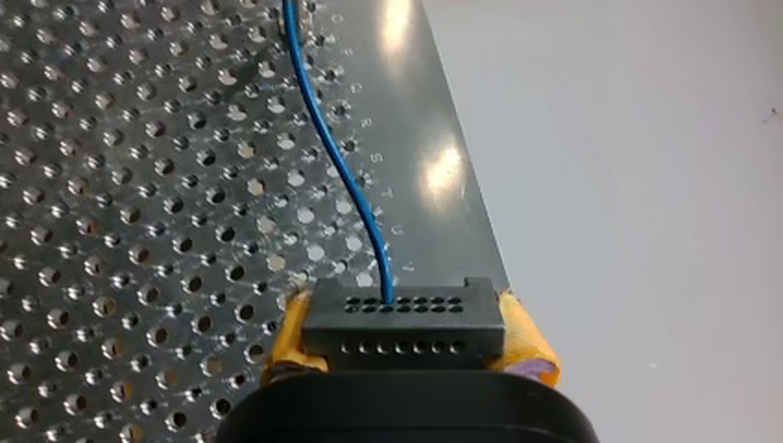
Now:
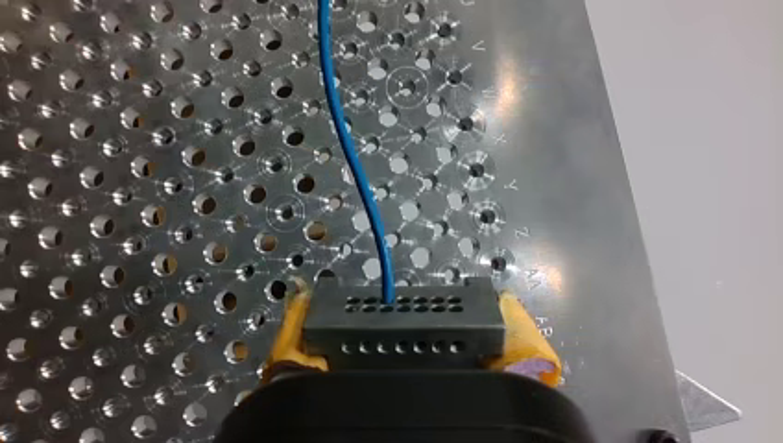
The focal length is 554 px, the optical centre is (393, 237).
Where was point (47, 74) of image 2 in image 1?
[36, 315]
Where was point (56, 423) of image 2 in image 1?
out of view
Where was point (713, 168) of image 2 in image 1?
[606, 353]
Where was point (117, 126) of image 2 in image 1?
[99, 357]
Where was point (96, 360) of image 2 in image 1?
out of view
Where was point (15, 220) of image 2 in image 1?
out of view
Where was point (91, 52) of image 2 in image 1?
[76, 293]
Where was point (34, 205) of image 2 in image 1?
[24, 434]
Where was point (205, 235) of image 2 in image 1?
out of view
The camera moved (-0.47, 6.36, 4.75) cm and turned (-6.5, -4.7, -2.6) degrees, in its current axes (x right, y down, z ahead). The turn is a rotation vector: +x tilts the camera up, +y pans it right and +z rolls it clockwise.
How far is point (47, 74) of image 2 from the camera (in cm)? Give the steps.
In image 1: (36, 315)
Lens distortion: small
With the camera's turn undone = (36, 315) rotated by (6.5, 4.7, 2.6) degrees = (98, 235)
Parallax in y = 235 − 74 = 161 px
Pixels from centre = 235 − 237 = -2 px
Depth = (focal length × move down − pixels from centre × move ahead) ÷ parallax = (554 × 6.36 − (-2) × 4.75) ÷ 161 = (3523.44 − (-9.5)) ÷ 161 = 3532.94 ÷ 161 = 21.9 cm
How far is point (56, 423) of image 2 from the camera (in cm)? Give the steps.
In image 1: out of view, so can't triangulate
Depth by eye ≈ 21.4 cm
